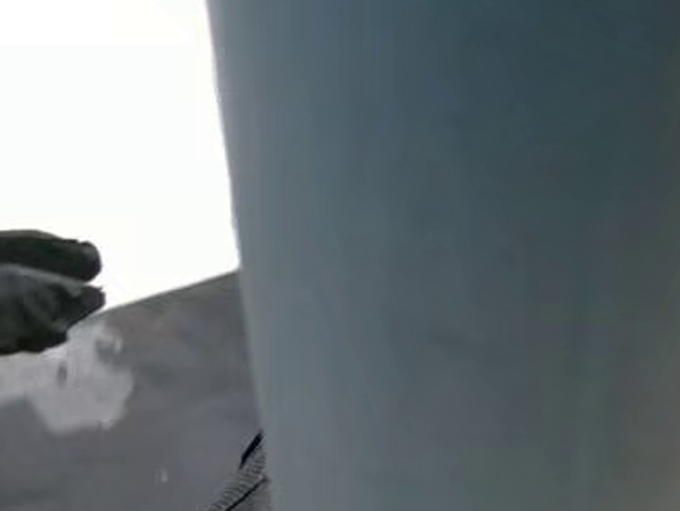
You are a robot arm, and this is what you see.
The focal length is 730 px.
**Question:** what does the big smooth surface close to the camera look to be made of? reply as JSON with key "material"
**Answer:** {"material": "plastic or painted metal"}

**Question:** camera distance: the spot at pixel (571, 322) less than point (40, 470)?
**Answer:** Yes

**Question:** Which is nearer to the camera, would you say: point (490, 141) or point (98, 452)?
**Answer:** Point (490, 141)

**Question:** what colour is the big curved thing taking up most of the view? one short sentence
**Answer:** It's a dull blue-grey.

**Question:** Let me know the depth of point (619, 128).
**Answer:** 0.038 m

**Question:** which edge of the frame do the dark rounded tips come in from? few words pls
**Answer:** the left edge

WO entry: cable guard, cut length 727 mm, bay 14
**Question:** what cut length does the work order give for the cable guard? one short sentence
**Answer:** The cut length is 727 mm.

